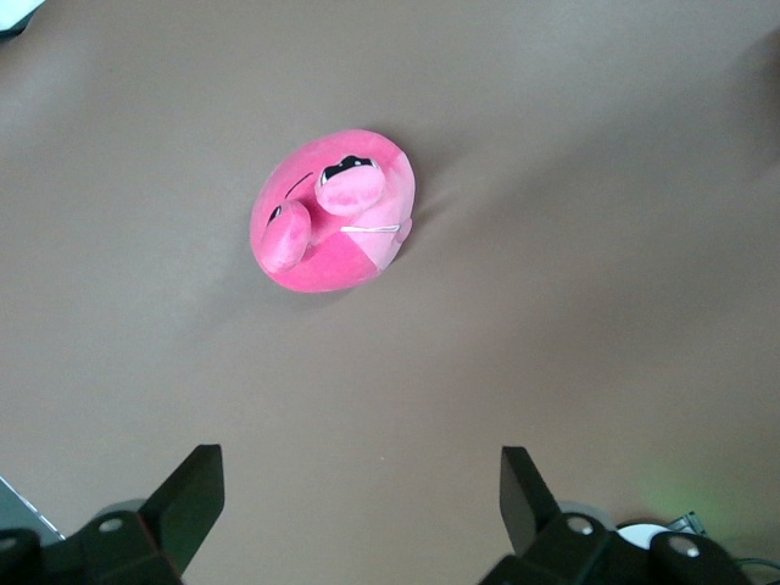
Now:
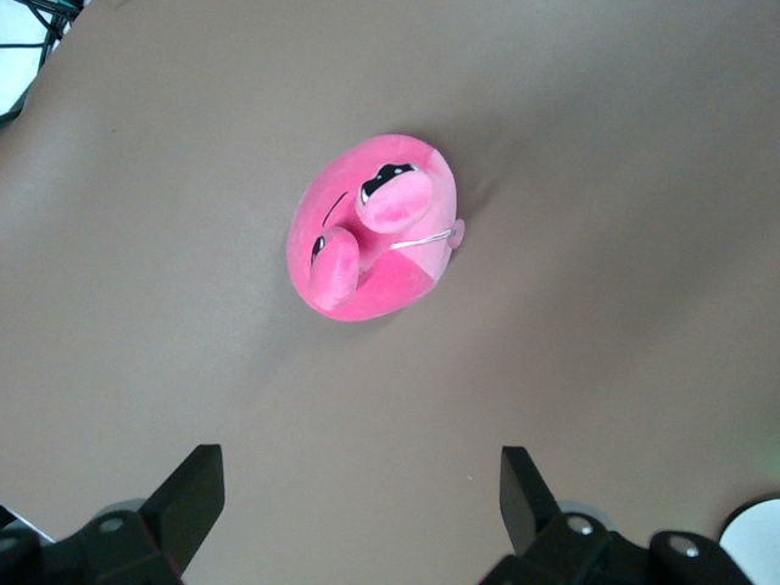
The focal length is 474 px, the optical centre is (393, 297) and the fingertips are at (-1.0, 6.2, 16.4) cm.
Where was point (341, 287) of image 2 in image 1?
[286, 253]
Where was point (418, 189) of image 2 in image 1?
[370, 182]
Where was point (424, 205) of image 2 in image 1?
[373, 197]
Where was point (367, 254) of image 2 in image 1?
[318, 230]
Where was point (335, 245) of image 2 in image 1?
[289, 216]
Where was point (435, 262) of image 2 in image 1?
[380, 252]
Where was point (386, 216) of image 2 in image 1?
[338, 199]
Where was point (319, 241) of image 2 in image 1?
[277, 210]
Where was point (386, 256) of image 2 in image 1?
[336, 236]
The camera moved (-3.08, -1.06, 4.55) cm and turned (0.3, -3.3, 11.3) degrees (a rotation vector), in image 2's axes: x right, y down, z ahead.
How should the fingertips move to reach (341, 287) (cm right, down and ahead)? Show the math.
In image 1: (286, 253)
Lens distortion: small
Corrected for the turn = (286, 253) rotated by (-0.3, 3.3, -11.3) degrees = (308, 275)
Disparity in x = 308 − 341 = -33 px
Pixels from centre = 308 − 393 = -85 px
Depth = (focal length × move right − pixels from centre × move ahead) ÷ disparity = (474 × (-3.08) − (-85) × 4.55) ÷ (-33) = (-1459.92 − (-386.75)) ÷ (-33) = -1073.17 ÷ (-33) = 32.5 cm
Right of the camera = (x − centre x) × depth ÷ focal length = (341 − 393) × 32.5 ÷ 474 = -3.6 cm
Down from the camera = (y − centre y) × depth ÷ focal length = (287 − 297) × 32.5 ÷ 474 = -0.7 cm
From the fingertips = (right, down, depth) − fingertips = (-3.6, -0.7, 32.5) − (-1.0, 6.2, 16.4) = (-2.6, -6.9, 16.1) cm
Between the fingers? no
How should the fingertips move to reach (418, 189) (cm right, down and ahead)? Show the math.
In image 1: (370, 182)
Lens distortion: small
Corrected for the turn = (370, 182) rotated by (-0.3, 3.3, -11.3) degrees = (375, 189)
Disparity in x = 375 − 418 = -43 px
Pixels from centre = 375 − 393 = -18 px
Depth = (focal length × move right − pixels from centre × move ahead) ÷ disparity = (474 × (-3.08) − (-18) × 4.55) ÷ (-43) = (-1459.92 − (-81.9)) ÷ (-43) = -1378.02 ÷ (-43) = 32.0 cm
Right of the camera = (x − centre x) × depth ÷ focal length = (418 − 393) × 32.0 ÷ 474 = 1.7 cm
Down from the camera = (y − centre y) × depth ÷ focal length = (189 − 297) × 32.0 ÷ 474 = -7.3 cm
From the fingertips = (right, down, depth) − fingertips = (1.7, -7.3, 32.0) − (-1.0, 6.2, 16.4) = (2.7, -13.5, 15.6) cm
Between the fingers? no
